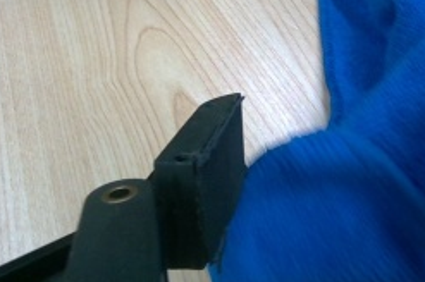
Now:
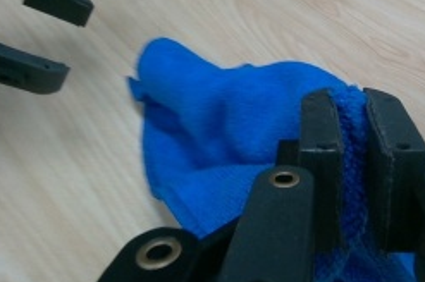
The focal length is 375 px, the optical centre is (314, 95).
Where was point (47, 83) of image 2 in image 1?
moved
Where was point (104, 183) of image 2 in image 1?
[284, 18]
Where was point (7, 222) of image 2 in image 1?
[180, 32]
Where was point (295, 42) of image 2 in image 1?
out of view
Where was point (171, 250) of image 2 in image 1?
on the gripper
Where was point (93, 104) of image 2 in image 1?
out of view
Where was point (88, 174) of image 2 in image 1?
[266, 5]
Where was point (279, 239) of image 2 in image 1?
on the gripper
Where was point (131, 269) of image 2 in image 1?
on the gripper
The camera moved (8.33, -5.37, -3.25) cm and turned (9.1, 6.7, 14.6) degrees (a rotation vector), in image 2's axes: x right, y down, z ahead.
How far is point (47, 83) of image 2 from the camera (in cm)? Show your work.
Same point in image 1: it moved, so can't triangulate
Depth: about 21.7 cm
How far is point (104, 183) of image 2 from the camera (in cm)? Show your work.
Same point in image 1: (284, 18)
Lens distortion: small
Corrected for the turn = (284, 18) rotated by (-9.1, -6.7, -14.6) degrees = (230, 93)
Parallax in x = 230 - 104 = 126 px
Pixels from centre = 230 - 314 = -84 px
Depth = (focal length * move right - pixels from centre * move ahead) / parallax = (375 * 8.33 - (-84) * (-3.25)) / 126 = (3123.75 - 273) / 126 = 2850.75 / 126 = 22.6 cm
